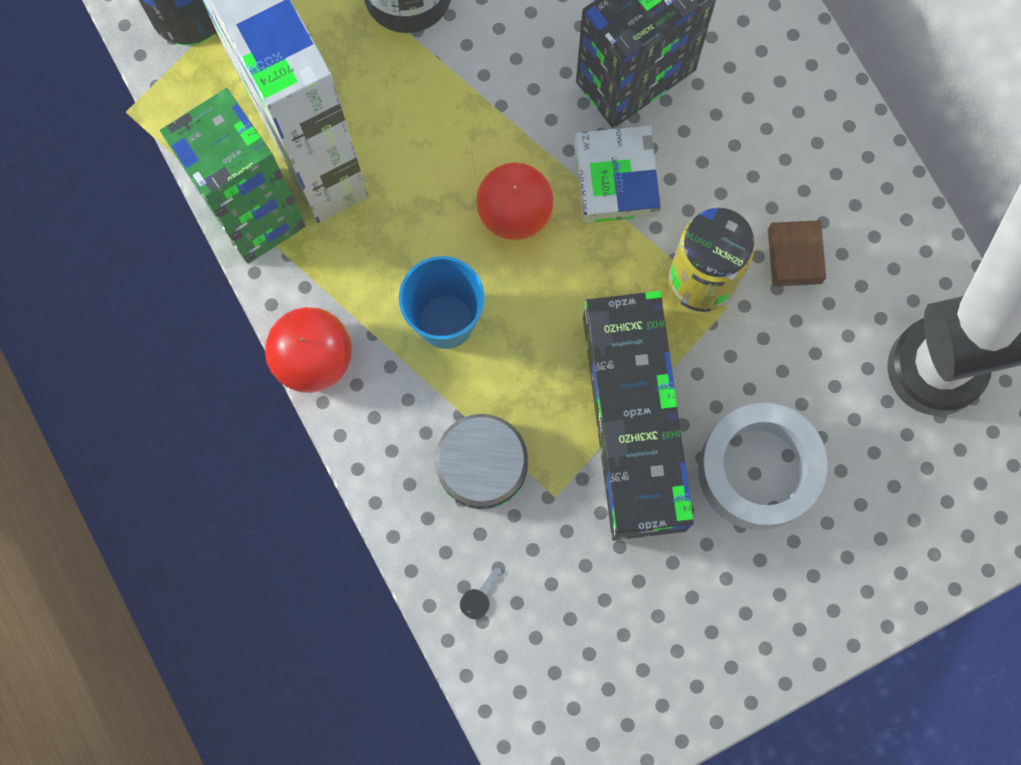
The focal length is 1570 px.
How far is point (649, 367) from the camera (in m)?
1.409
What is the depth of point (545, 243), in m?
1.506
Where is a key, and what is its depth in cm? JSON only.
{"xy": [478, 597], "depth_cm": 143.9}
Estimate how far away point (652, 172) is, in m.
1.490
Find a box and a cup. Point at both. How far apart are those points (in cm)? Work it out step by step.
Box: pixel (636, 416), depth: about 140.1 cm
Cup: pixel (442, 300), depth: about 149.2 cm
Gap in the image plane: about 20.8 cm
Depth gap = 149.2 - 140.1 = 9.1 cm
Distance = sqrt(gap in the image plane^2 + depth gap^2) = sqrt(20.8^2 + 9.1^2) = 22.7 cm
